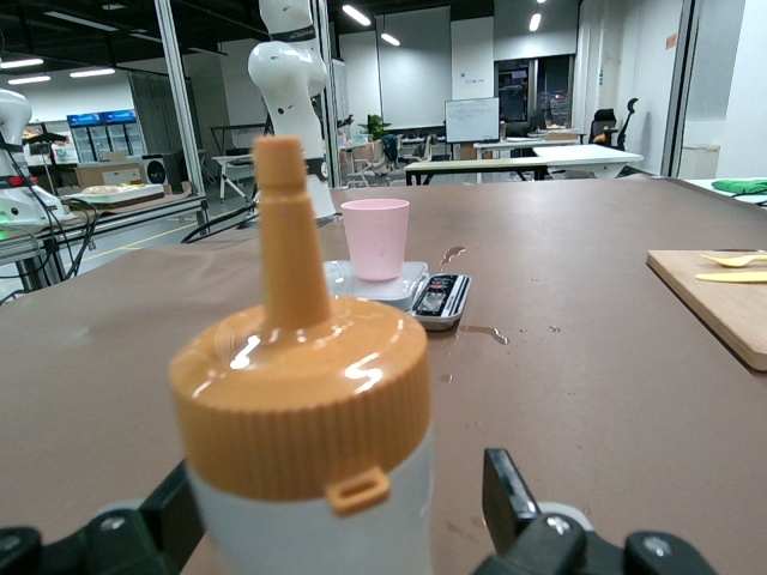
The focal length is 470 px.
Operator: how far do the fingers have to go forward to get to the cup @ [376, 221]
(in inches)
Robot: 13.3 in or so.
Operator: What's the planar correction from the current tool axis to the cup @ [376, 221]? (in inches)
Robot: It's 0.2 in to the right and 3.7 in up.
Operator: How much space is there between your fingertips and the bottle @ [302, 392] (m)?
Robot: Looks like 0.103 m.
